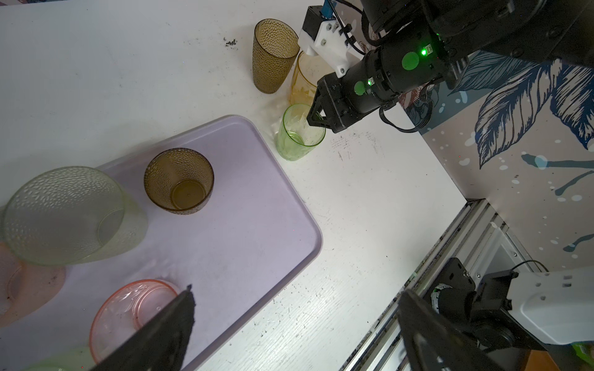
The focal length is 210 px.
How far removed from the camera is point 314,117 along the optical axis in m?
0.348

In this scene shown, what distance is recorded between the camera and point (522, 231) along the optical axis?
1.702 ft

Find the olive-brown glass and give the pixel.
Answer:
(178, 180)

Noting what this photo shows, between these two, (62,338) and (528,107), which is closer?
(62,338)

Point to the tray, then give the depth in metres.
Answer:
(245, 206), 0.338 metres

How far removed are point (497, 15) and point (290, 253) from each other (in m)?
0.325

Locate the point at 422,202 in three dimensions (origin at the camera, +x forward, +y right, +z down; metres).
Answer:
(0.472, 0.286, 0.045)

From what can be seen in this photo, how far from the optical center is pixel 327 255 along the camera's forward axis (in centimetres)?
36.2

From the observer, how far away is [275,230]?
0.342 metres

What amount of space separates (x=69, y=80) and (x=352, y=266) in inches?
20.68

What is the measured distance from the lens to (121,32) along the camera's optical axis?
1.173 ft

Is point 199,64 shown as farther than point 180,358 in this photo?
Yes

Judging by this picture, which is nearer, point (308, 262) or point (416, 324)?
point (416, 324)

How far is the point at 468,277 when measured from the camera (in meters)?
0.436

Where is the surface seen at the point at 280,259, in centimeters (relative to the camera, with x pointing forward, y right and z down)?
(33.1, -2.4, 11.7)

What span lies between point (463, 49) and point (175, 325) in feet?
0.791

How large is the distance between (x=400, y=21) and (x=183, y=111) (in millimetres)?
329

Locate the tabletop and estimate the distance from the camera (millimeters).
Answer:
(96, 64), 329 millimeters

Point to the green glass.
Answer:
(296,141)

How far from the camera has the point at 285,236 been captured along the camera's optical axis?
1.128 feet

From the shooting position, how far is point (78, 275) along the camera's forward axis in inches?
9.83
